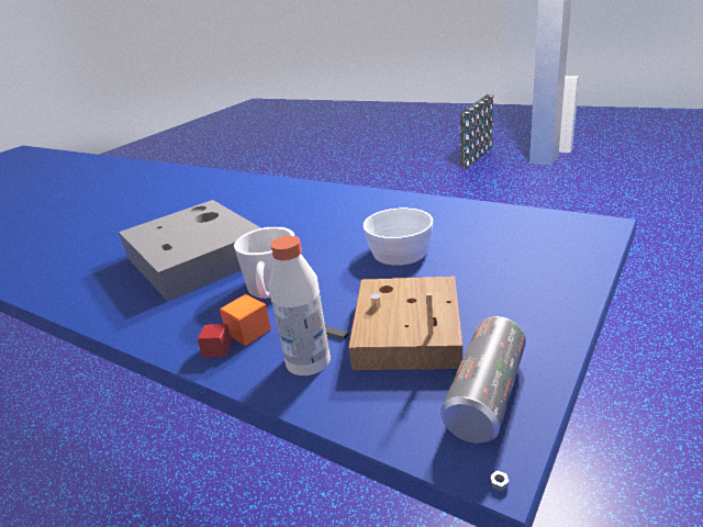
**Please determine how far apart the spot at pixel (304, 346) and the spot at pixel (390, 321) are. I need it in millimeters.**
104 millimetres

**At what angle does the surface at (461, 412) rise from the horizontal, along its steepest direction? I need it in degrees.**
90 deg

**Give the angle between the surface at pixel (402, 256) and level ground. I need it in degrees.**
74 deg

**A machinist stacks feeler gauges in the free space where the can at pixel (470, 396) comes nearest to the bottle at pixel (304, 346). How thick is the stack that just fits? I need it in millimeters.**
150 millimetres

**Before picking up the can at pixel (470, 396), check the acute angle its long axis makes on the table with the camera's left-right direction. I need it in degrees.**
64 deg

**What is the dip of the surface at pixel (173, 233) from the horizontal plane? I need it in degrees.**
0 deg

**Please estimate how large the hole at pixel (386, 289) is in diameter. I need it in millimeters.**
18 millimetres

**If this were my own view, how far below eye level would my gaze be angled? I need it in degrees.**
29 deg

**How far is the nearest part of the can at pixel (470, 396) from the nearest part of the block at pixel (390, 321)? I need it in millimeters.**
6 millimetres

